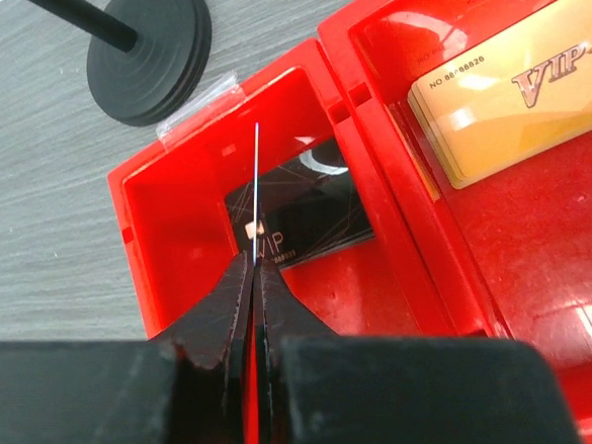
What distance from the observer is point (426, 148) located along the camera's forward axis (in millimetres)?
221

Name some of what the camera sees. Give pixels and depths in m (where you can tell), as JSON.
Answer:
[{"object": "thin card", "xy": [256, 176]}, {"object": "red bin", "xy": [174, 176], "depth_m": 0.214}, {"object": "black card", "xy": [300, 216], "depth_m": 0.244}, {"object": "gold card", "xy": [547, 84], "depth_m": 0.193}]

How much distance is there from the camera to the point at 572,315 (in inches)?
7.57

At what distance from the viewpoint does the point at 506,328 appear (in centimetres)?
20.1

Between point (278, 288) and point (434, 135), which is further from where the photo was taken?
point (434, 135)

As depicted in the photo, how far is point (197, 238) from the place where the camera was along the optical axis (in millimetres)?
234

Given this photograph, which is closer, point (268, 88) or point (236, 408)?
point (236, 408)

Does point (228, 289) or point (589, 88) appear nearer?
point (228, 289)

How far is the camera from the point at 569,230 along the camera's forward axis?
195 millimetres

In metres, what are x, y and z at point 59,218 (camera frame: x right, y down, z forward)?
(-0.196, -0.002, 0.346)

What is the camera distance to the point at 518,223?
0.667 feet

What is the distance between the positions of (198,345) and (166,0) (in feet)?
0.941

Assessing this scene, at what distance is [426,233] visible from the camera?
144 mm

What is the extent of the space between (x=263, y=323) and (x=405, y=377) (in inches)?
2.29

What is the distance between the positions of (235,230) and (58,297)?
0.181m

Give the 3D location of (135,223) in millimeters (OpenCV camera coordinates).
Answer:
(-76, 0, 201)

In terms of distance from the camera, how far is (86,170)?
0.336 metres

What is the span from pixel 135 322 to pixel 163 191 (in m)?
0.126
